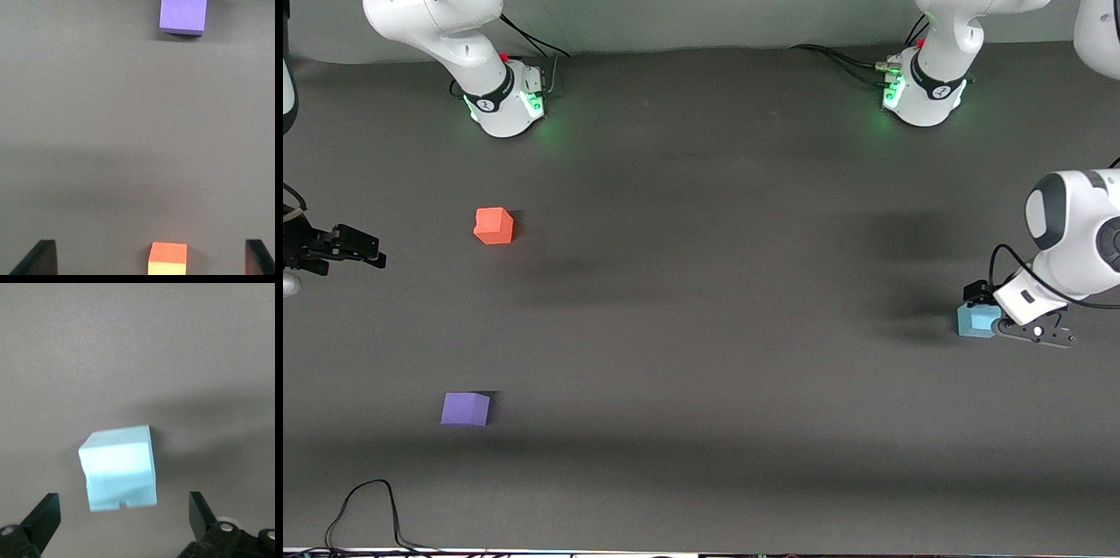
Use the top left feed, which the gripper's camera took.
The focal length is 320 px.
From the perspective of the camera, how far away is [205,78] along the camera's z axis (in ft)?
1.64

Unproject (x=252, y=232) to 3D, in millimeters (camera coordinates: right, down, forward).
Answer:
(196, 162, 535)

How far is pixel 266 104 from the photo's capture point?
491mm

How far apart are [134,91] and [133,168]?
0.13 m

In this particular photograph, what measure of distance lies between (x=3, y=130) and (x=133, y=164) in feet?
0.76

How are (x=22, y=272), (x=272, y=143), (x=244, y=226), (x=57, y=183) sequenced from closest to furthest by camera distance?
(x=22, y=272)
(x=272, y=143)
(x=244, y=226)
(x=57, y=183)

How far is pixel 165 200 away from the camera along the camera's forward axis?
550 millimetres

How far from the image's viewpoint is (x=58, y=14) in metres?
0.52

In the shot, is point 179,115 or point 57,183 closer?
point 179,115

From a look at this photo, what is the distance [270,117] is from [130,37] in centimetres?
25.4

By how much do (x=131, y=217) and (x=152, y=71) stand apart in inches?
9.98

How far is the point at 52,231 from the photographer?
1.955 feet

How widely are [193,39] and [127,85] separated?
0.416 ft

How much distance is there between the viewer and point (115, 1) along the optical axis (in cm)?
50.2

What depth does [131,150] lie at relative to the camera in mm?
542

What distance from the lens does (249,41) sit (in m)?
0.48

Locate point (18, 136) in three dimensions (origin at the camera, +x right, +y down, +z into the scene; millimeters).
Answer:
(-203, -1, 572)

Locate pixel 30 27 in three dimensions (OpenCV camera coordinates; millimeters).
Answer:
(-171, -177, 532)

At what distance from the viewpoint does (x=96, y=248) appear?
58.9cm

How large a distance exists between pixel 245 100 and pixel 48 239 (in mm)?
425

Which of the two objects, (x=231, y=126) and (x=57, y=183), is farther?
(x=57, y=183)

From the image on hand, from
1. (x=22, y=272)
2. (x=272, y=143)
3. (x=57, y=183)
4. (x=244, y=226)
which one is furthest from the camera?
(x=57, y=183)
